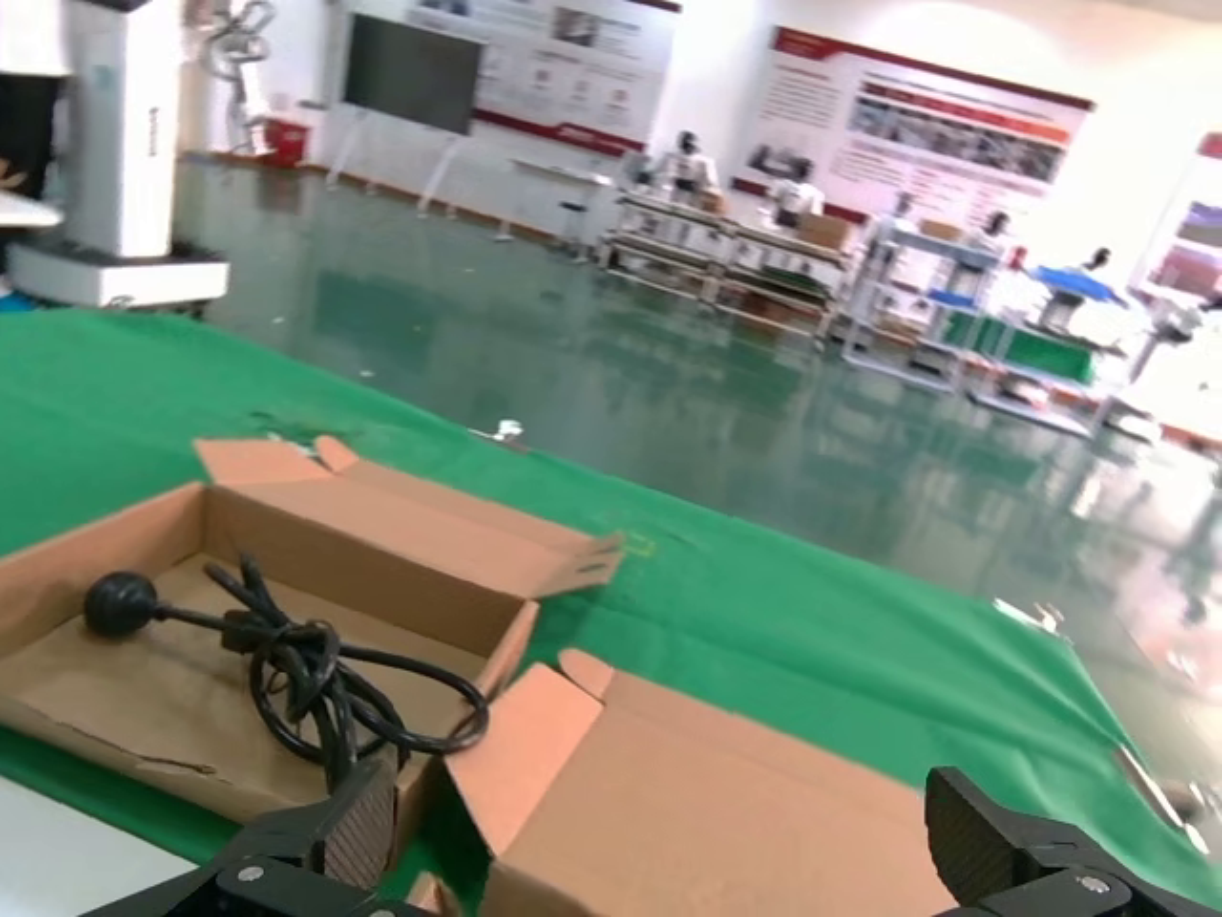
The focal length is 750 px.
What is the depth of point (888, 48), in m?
5.759
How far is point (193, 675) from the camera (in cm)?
40.3
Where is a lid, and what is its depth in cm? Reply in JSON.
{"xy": [455, 533], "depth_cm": 61.6}
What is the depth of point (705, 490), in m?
3.296
